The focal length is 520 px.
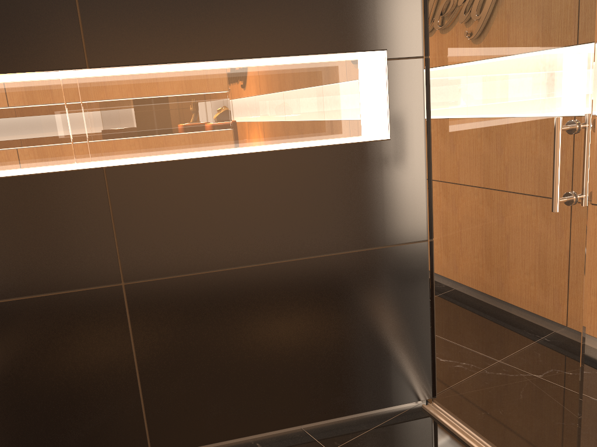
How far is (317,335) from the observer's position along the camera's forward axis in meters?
2.55

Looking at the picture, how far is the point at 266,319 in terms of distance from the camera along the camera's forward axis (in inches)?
97.3

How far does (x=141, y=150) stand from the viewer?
2.20 meters

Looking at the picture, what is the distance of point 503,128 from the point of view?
78.9 inches

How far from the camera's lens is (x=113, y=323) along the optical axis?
2313 mm

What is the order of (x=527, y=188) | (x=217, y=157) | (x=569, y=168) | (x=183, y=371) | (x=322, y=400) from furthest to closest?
(x=322, y=400) → (x=183, y=371) → (x=217, y=157) → (x=527, y=188) → (x=569, y=168)

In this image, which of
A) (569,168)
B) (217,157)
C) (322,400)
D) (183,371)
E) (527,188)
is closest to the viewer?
(569,168)

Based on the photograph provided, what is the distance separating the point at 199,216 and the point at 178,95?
1.73ft

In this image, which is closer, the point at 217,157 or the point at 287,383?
the point at 217,157

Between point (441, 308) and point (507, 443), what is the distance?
0.66 m

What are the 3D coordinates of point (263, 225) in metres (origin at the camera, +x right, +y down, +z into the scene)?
(-0.16, 0.01, 2.38)

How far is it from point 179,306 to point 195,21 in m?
1.24

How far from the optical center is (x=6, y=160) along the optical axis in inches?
82.3

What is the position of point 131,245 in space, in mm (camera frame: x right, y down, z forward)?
(-731, 98, 2264)

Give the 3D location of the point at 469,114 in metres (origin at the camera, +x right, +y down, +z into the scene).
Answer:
(0.71, -0.46, 2.16)

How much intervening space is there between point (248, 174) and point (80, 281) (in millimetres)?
866

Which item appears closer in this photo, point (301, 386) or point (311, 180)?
point (311, 180)

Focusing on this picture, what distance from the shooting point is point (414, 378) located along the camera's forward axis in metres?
2.72

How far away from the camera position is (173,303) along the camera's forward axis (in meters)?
2.36

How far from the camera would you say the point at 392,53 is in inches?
92.4

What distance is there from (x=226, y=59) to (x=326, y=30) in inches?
18.1

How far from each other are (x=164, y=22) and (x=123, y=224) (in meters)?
0.86

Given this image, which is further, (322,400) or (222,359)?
(322,400)
